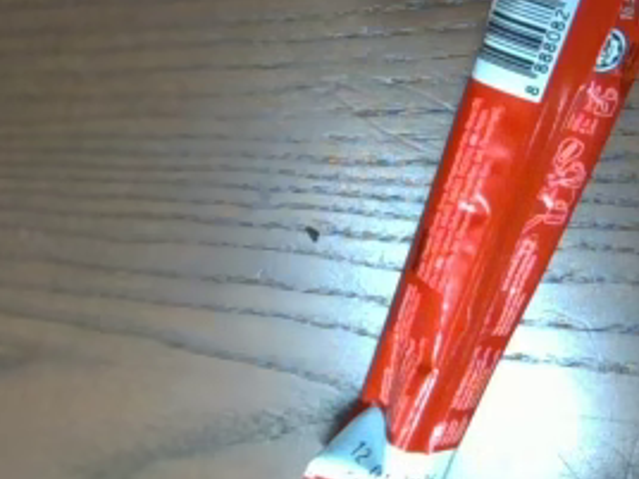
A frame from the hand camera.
- Which is closer: the spot at pixel (633, 272), the bench located at (44, 322)?
- The spot at pixel (633, 272).
- distance camera the red stick packet located at (523, 206)
- 0.150 m.
- Guess how far the spot at pixel (168, 458) is from the lens.
- 0.225 m.
- distance camera the spot at pixel (63, 187)
- 0.199 m.
- The spot at pixel (606, 144) is how far from the camera?
- 0.150 m.
- quick q: the spot at pixel (442, 168) farther from cam than the spot at pixel (122, 84)? (Y/N)
- N.
